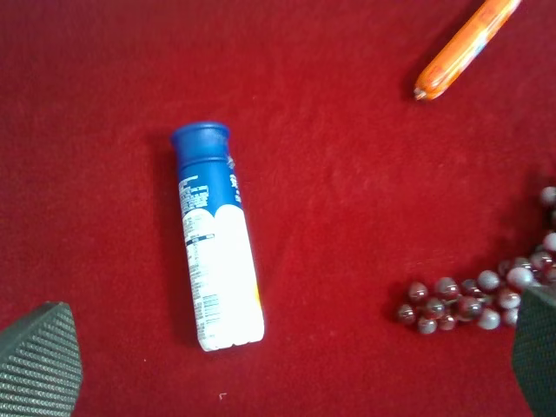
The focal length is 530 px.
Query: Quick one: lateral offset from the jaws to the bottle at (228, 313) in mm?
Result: Left 38 mm.
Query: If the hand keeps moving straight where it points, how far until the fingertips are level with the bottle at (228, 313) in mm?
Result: 224 mm.
